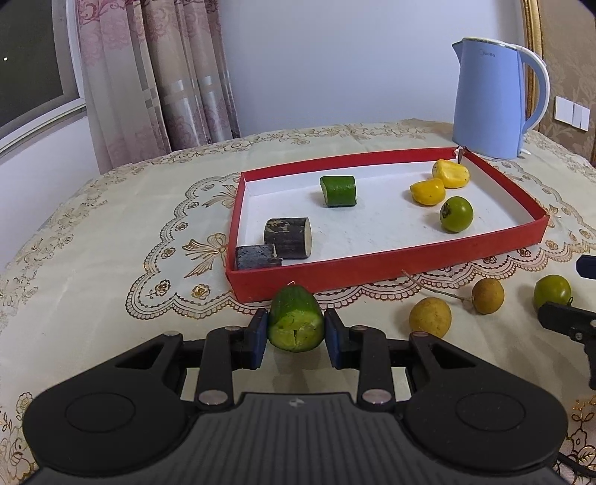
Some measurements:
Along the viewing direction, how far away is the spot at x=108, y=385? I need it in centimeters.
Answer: 5.6 centimetres
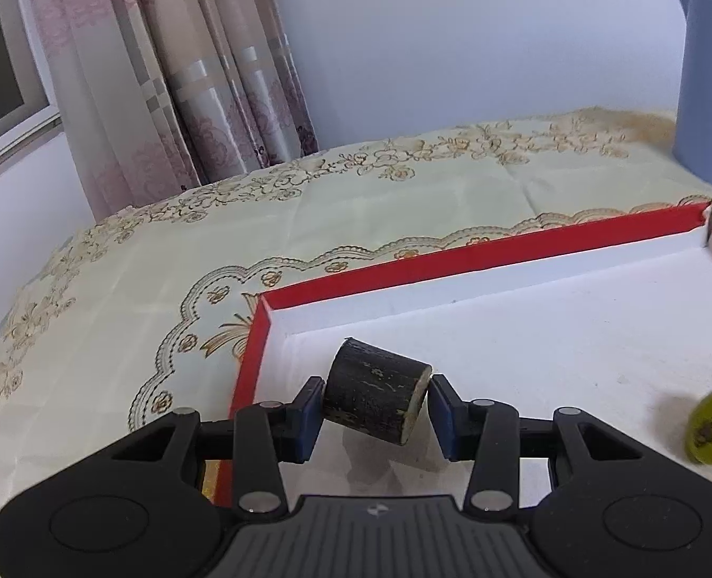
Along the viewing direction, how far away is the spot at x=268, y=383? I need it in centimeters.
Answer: 20.9 centimetres
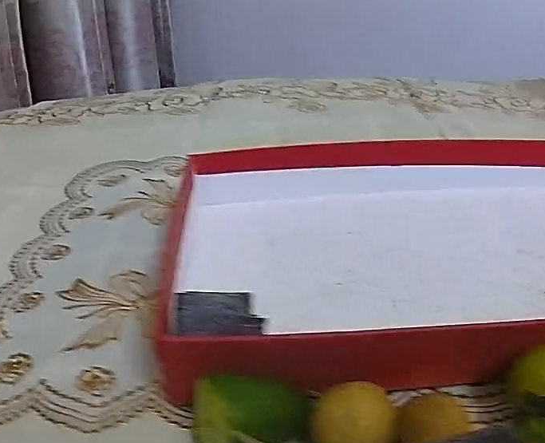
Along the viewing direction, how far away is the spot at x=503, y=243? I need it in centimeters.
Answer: 32.3 centimetres
